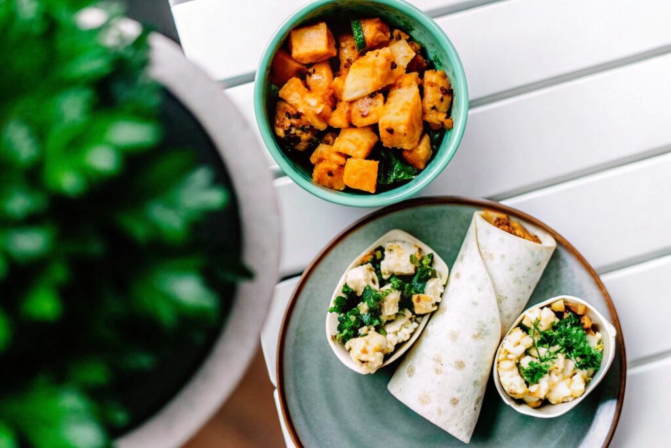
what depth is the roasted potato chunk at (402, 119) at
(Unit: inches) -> approximately 22.7 in
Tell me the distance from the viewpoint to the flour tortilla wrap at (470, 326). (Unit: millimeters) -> approximately 626 mm
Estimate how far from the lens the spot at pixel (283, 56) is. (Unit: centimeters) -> approximately 59.2 cm
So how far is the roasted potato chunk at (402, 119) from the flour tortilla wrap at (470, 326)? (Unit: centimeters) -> approximately 15.5 cm
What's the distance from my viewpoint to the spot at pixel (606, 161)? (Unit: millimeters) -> approximately 665 mm
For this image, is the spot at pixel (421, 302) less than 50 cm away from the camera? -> no
